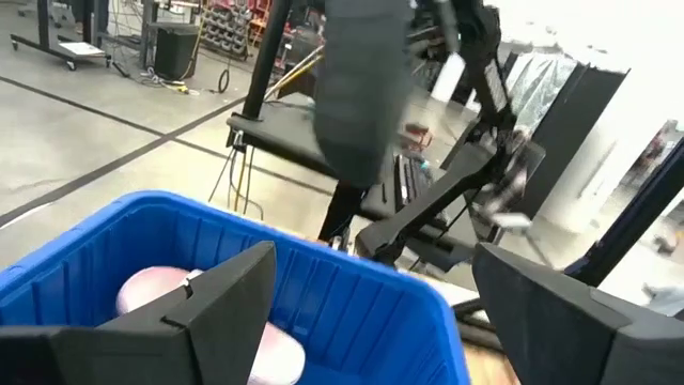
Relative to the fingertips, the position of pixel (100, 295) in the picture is lower.
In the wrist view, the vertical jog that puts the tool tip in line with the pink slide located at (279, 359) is 11.9 in down.
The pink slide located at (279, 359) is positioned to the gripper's left.
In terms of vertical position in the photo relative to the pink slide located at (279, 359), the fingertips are further up.
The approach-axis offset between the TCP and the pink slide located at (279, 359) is 10.1 in.
